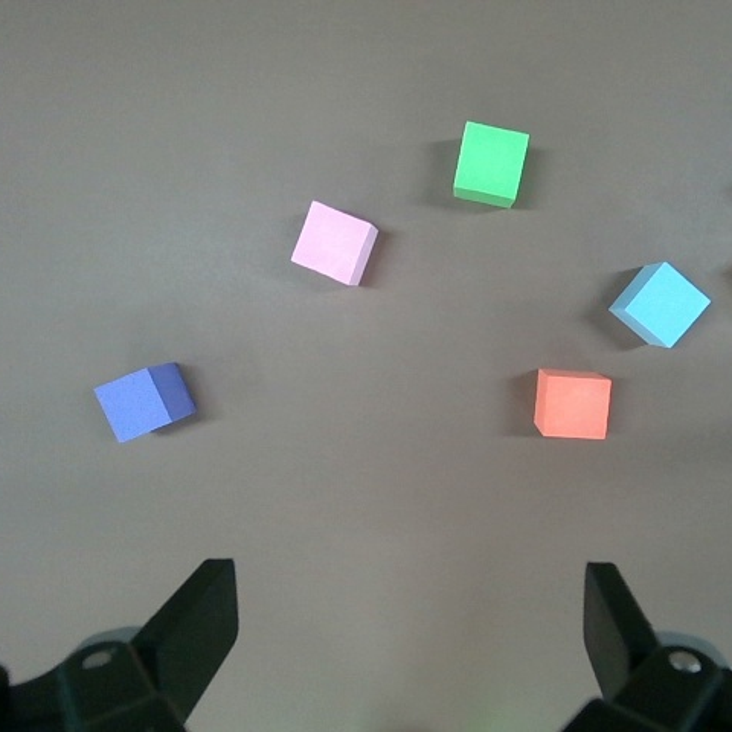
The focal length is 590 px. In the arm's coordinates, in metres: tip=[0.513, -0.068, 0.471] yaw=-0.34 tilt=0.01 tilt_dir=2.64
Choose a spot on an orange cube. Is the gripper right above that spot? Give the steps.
Orange cube: at (572, 397)
Spot straight below the gripper: (444, 392)
Error right in the image ≈ 0.126 m
Error up in the image ≈ 0.000 m
Image right, in the arm's axes = (cos(yaw), sin(yaw)) = (cos(-0.34), sin(-0.34)) = (0.943, -0.333)
Image up, in the arm's axes = (-sin(yaw), cos(yaw)) = (0.333, 0.943)
Move = error right × image right + error up × image up = 0.126 × (0.943, -0.333) + 0.000 × (0.333, 0.943) = (0.119, -0.042) m
Target = tip + move = (0.513, -0.068) + (0.119, -0.042) = (0.632, -0.110) m
Length of the move = √(0.119² + (-0.042)²) = 0.126 m
Lined up (within 0.02 m)? 0.126 ≥ 0.02, so no
